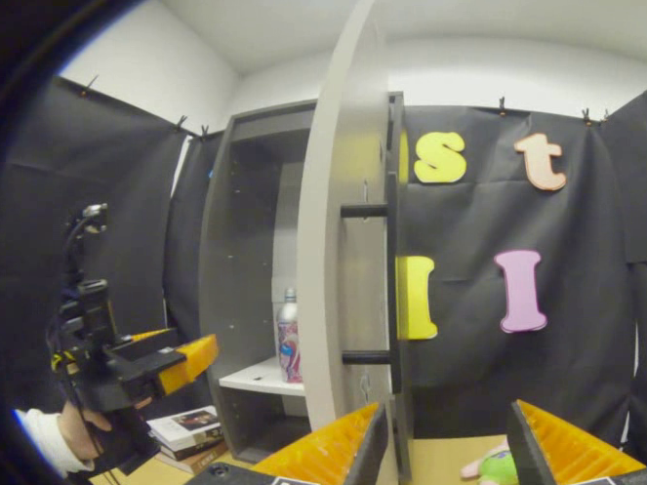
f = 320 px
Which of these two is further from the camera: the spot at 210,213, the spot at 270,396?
the spot at 270,396

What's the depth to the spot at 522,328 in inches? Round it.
approximately 32 inches

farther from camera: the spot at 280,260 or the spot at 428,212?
the spot at 428,212

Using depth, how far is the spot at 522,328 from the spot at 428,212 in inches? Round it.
approximately 22 inches

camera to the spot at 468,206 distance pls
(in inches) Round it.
approximately 40 inches

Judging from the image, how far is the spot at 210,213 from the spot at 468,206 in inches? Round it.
approximately 33 inches

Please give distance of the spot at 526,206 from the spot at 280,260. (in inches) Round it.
approximately 33 inches

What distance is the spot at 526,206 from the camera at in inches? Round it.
approximately 36 inches

